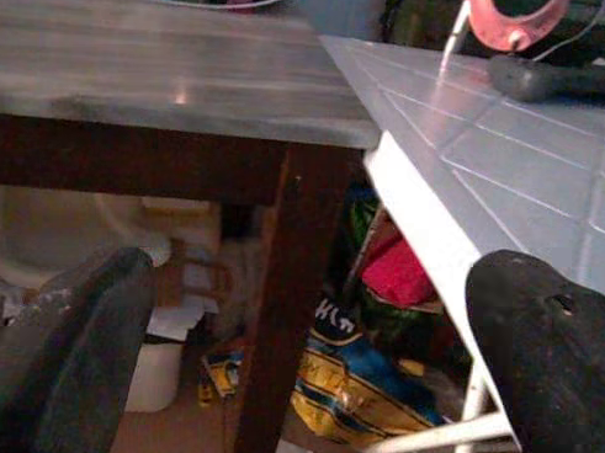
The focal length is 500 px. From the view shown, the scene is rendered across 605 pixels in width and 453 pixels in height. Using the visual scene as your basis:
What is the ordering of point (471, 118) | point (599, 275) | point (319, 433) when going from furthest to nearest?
point (319, 433) > point (471, 118) > point (599, 275)

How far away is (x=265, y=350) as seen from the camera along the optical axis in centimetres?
56.4

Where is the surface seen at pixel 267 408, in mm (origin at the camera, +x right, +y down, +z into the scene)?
(-46, 236, 639)

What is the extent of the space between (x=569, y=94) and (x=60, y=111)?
0.522 m

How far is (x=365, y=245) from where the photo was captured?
0.972 meters

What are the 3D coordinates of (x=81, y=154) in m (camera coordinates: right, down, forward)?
(-0.179, -0.058, 0.399)

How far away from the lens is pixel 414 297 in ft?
3.159

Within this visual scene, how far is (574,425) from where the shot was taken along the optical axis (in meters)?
0.068

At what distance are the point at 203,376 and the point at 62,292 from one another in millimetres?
975

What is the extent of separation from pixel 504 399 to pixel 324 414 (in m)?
0.793

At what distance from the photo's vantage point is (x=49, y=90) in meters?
0.350

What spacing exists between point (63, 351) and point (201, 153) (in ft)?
1.213

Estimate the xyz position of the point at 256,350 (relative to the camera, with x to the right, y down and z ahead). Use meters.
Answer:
(-0.053, 0.141, 0.562)

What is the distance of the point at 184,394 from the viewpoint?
3.190 ft

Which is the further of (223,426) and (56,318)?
(223,426)

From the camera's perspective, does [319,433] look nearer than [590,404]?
No

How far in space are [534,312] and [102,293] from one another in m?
0.068

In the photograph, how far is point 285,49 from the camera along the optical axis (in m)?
0.558

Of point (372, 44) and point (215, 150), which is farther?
point (372, 44)

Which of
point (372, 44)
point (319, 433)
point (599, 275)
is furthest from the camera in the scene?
point (319, 433)

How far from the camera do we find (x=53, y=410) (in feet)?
0.192

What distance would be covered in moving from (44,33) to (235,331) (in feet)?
2.060

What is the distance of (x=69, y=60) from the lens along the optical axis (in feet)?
1.333
